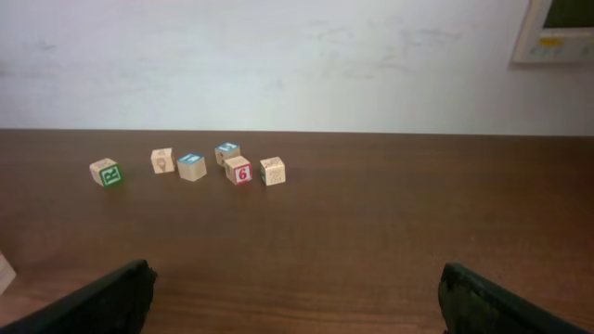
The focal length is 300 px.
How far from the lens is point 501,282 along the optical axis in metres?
0.293

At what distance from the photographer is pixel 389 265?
12.33 inches

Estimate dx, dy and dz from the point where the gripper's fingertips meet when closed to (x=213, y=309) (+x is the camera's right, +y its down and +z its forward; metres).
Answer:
(-0.073, 0.096, 0.178)

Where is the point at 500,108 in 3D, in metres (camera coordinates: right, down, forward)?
(0.403, -0.113, 0.583)

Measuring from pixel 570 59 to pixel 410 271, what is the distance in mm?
524

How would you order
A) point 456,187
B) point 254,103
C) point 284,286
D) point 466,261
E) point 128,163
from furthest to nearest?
point 254,103 → point 128,163 → point 456,187 → point 466,261 → point 284,286

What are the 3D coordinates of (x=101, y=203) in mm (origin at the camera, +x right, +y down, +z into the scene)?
(-268, 53, 416)

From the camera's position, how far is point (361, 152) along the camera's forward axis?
54.5 cm

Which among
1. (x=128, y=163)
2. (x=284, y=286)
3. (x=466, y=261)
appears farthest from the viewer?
(x=128, y=163)

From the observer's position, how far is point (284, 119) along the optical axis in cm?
62.2

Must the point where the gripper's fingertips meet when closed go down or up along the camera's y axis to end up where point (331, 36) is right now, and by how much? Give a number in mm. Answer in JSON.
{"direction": "up", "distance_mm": 266}

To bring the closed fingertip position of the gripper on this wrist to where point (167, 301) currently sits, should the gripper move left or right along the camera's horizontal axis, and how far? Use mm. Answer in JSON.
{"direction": "left", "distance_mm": 118}

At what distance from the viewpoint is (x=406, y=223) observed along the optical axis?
37.2 cm

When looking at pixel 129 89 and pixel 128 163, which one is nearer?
pixel 128 163

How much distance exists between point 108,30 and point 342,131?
1.603 ft

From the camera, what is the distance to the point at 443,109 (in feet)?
1.937

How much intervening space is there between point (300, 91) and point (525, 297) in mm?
460

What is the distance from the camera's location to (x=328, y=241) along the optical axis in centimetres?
34.6

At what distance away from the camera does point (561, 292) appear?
283mm

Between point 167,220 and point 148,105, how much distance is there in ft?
1.121

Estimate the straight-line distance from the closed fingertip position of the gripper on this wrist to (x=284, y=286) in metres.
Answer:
0.216

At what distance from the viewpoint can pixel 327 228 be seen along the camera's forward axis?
1.199ft

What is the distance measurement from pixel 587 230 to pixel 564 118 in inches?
13.33

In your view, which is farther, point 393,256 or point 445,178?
point 445,178

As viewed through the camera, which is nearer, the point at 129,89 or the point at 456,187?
the point at 456,187

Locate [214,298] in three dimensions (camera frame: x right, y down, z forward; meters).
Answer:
(-0.075, 0.125, 0.282)

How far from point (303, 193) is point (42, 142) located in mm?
559
